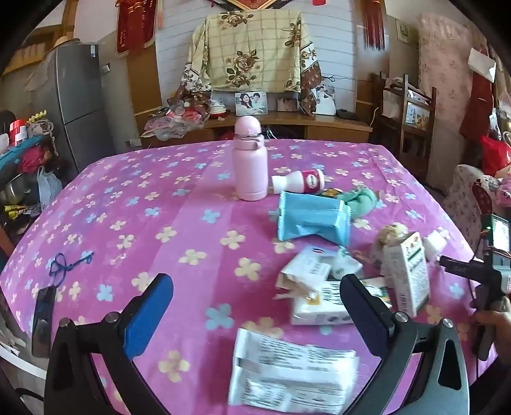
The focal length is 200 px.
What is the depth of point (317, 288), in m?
0.174
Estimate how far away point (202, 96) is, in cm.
126.6
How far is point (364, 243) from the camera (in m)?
0.299
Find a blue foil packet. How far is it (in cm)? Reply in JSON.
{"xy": [304, 215], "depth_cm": 31.7}
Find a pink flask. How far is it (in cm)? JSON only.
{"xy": [249, 152], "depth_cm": 34.3}
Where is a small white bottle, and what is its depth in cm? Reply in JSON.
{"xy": [307, 180], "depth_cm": 39.4}
